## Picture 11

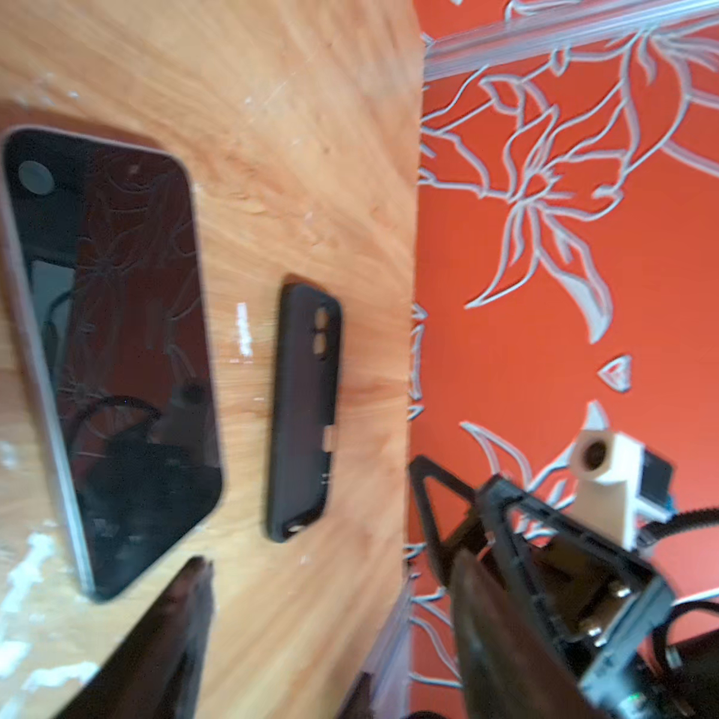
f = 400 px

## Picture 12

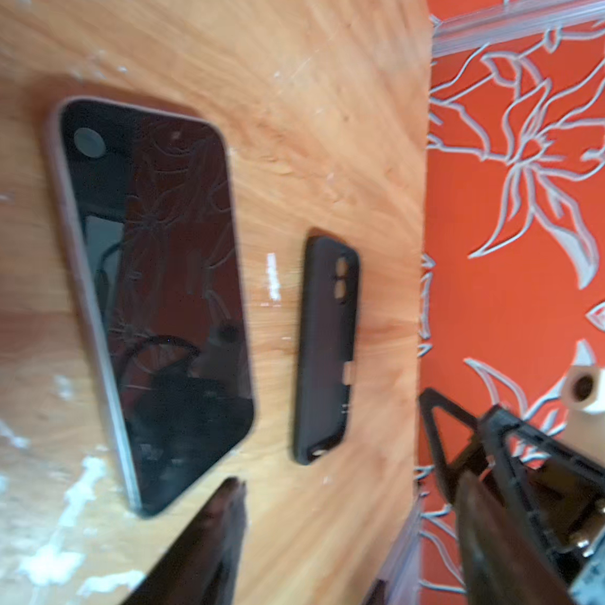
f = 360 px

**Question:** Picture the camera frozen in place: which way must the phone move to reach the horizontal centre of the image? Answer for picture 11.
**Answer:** Right

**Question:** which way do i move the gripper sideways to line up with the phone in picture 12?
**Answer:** Left

